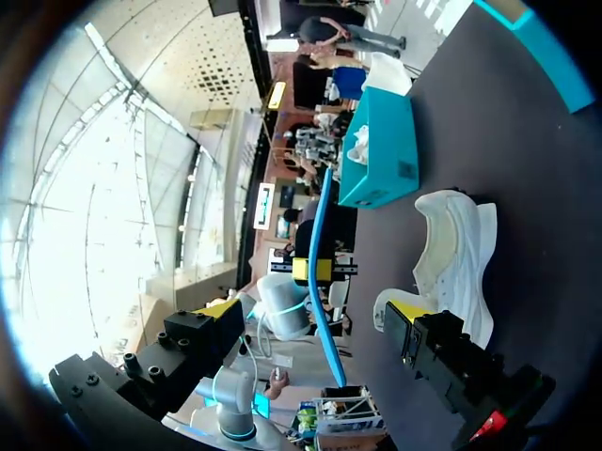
**Question:** At what distance from the camera does the shoe at (x=455, y=254) appear?
Options: 0.05 m | 0.19 m | 0.10 m
**Answer:** 0.19 m

**Question:** what depth is the insole at (x=314, y=246) at
Options: 0.08 m | 0.05 m | 0.20 m | 0.13 m
**Answer:** 0.20 m

**Question:** Is point (x=267, y=198) more distant from the camera than 11 m?
Options: No | Yes
**Answer:** No

**Question:** Which has the larger distance to the camera, point (x=213, y=214) or point (x=380, y=370)?
Options: point (x=380, y=370) | point (x=213, y=214)
**Answer:** point (x=213, y=214)

**Question:** Measure the straight-line distance from the shoe at (x=455, y=254) to the insole at (x=314, y=246).
Options: 0.09 m | 0.17 m | 0.03 m | 0.05 m
**Answer:** 0.17 m

